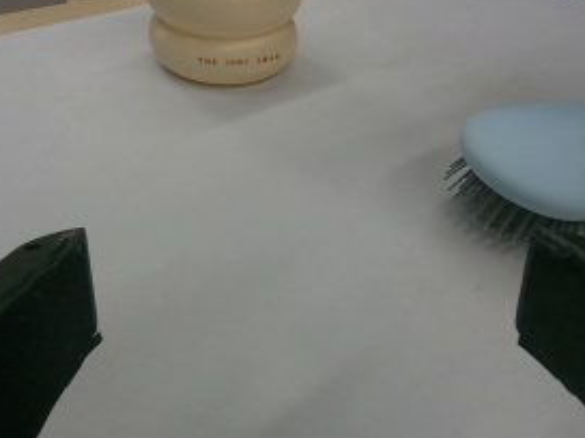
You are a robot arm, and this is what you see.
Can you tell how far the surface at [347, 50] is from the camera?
37.0 centimetres
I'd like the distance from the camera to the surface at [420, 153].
27.8 centimetres
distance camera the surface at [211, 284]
19.5 centimetres
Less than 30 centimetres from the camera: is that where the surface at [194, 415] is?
Yes
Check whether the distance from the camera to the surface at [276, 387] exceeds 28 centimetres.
No
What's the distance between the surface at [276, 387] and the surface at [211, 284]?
5.2 centimetres
